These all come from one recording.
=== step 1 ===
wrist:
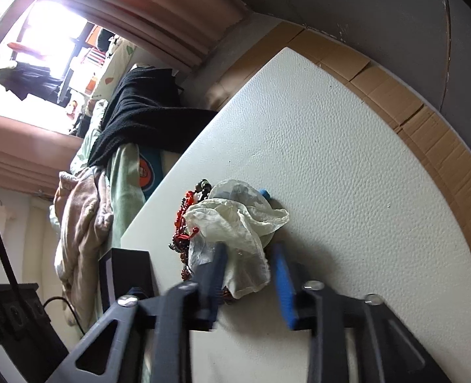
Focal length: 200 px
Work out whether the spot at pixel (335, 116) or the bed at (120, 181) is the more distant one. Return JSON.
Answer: {"answer": "bed at (120, 181)"}
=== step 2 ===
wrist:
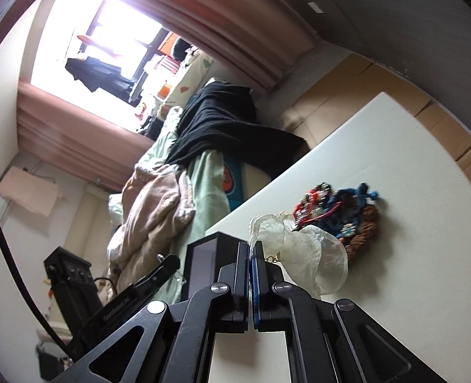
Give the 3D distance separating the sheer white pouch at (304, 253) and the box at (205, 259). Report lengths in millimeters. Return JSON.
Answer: {"answer_mm": 228}
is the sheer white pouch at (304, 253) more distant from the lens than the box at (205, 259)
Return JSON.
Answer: {"answer": false}
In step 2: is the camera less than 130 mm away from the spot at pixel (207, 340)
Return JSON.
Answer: {"answer": true}
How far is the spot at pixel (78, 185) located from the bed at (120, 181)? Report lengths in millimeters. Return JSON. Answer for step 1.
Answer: {"answer_mm": 188}
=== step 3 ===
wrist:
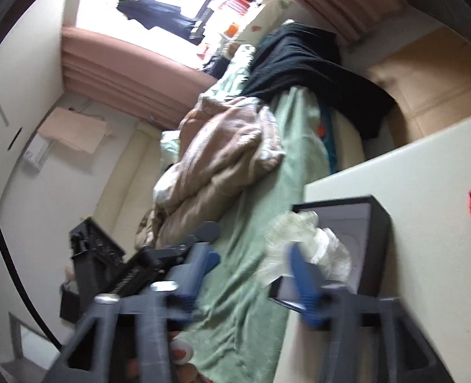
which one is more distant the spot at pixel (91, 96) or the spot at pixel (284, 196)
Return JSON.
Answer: {"answer": "spot at pixel (91, 96)"}
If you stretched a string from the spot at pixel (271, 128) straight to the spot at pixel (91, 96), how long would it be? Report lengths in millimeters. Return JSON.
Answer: {"answer_mm": 2472}
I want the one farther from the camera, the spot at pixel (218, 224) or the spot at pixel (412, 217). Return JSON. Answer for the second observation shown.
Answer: {"answer": "spot at pixel (218, 224)"}
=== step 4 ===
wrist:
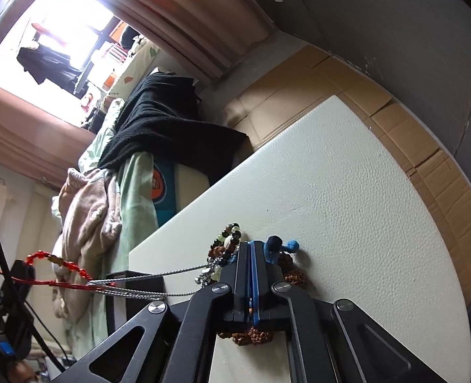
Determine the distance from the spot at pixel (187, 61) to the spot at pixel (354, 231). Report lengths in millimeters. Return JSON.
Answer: {"answer_mm": 1441}
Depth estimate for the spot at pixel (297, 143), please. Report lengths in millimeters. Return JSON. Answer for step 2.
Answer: {"answer_mm": 934}
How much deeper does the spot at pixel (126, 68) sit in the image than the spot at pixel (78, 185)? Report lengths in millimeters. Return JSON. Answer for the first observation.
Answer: {"answer_mm": 640}
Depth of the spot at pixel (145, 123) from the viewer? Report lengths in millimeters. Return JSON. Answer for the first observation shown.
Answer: {"answer_mm": 645}
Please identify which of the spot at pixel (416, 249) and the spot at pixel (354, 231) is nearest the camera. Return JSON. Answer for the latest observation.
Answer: {"answer": "spot at pixel (416, 249)"}
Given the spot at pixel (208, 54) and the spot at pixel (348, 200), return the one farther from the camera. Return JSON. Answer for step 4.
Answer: {"answer": "spot at pixel (208, 54)"}
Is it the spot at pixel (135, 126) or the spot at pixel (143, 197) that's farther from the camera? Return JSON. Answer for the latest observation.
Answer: {"answer": "spot at pixel (135, 126)"}
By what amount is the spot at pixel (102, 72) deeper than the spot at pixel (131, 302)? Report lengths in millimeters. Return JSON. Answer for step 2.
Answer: {"answer_mm": 1364}
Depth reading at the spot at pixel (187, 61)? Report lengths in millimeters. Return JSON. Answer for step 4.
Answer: {"answer_mm": 1151}
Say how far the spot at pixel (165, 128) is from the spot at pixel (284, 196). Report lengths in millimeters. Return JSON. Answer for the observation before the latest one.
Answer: {"answer_mm": 2274}
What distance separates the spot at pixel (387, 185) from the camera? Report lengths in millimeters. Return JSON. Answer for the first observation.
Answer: {"answer_mm": 91}
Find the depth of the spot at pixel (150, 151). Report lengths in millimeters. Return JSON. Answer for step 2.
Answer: {"answer_mm": 1333}
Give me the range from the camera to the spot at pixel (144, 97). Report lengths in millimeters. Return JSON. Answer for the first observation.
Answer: {"answer_mm": 796}
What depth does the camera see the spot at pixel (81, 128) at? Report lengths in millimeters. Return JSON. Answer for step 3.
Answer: {"answer_mm": 1747}
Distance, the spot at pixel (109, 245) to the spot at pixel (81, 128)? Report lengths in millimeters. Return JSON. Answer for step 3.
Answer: {"answer_mm": 2381}
